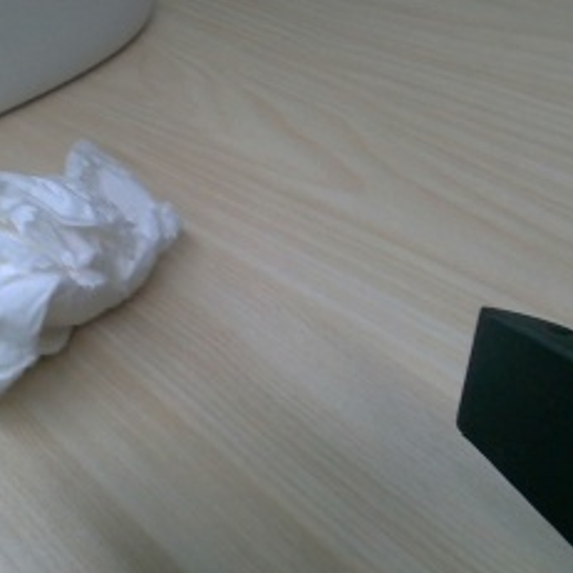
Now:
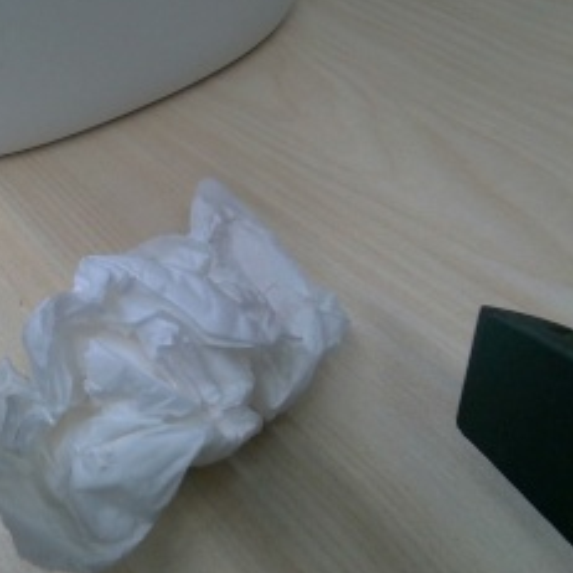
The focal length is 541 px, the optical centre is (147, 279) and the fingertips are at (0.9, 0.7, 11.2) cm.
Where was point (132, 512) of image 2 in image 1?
[17, 344]
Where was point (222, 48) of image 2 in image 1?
[93, 47]
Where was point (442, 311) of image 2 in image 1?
[261, 217]
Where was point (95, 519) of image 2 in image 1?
out of view
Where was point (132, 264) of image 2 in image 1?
[6, 175]
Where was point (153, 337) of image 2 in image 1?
[20, 217]
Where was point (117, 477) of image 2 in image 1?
[1, 311]
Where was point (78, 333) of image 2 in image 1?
out of view
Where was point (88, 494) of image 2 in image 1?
out of view
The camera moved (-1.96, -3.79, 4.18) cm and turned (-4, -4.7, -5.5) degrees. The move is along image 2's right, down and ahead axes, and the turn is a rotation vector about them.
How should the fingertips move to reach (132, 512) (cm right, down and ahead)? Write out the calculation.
Same point in image 1: (17, 344)
Lens distortion: small
With the camera's turn undone = (17, 344) rotated by (4, 4.7, 5.5) degrees = (60, 295)
Disparity in y = 295 - 512 = -217 px
Pixels from centre = 295 - 279 = 16 px
Depth = (focal length × move down - pixels from centre × move ahead) / disparity = (541 × (-3.79) - 16 × 4.18) / (-217) = (-2050.39 - 66.88) / (-217) = -2117.27 / (-217) = 9.8 cm
Right of the camera = (x - centre x) × depth / focal length = (132 - 147) × 9.8 / 541 = -0.3 cm
Down from the camera = (y - centre y) × depth / focal length = (512 - 279) × 9.8 / 541 = 4.2 cm
Offset = (right, down, depth) - fingertips = (-0.3, 4.2, 9.8) - (0.9, 0.7, 11.2) = (-1.2, 3.5, -1.4) cm
Between the fingers? no
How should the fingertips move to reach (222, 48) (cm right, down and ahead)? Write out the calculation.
Same point in image 1: (93, 47)
Lens distortion: small
With the camera's turn undone = (93, 47) rotated by (4, 4.7, 5.5) degrees = (161, 0)
Disparity in x = 161 - 222 = -61 px
Pixels from centre = 161 - 147 = 14 px
Depth = (focal length × move right - pixels from centre × move ahead) / disparity = (541 × (-1.96) - 14 × 4.18) / (-61) = (-1060.36 - 58.52) / (-61) = -1118.88 / (-61) = 18.3 cm
Right of the camera = (x - centre x) × depth / focal length = (222 - 147) × 18.3 / 541 = 2.5 cm
Down from the camera = (y - centre y) × depth / focal length = (48 - 279) × 18.3 / 541 = -7.8 cm
Offset = (right, down, depth) - fingertips = (2.5, -7.8, 18.3) - (0.9, 0.7, 11.2) = (1.6, -8.5, 7.1) cm
Between the fingers? no
